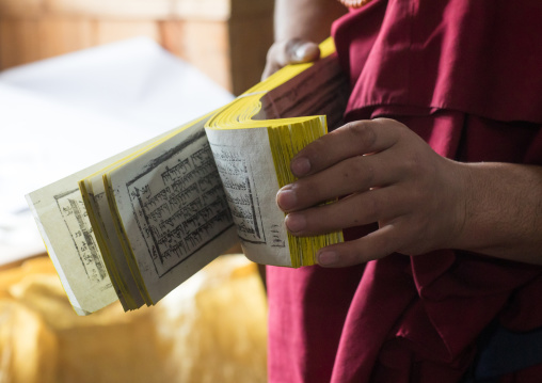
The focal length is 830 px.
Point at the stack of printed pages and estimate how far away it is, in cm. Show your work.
Position in the image: (190, 193)
Edges: (59, 273), (347, 94)
Span in pixels = √((347 − 59)² + (273 − 94)²) = 339 px
Physical span ≈ 28.0 cm
Distance = focal length × physical span ÷ span in pixels = 830 × 28.0 ÷ 339 = 68.6 cm
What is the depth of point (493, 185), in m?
0.698
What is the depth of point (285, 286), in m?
0.912
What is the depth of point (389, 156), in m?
0.636
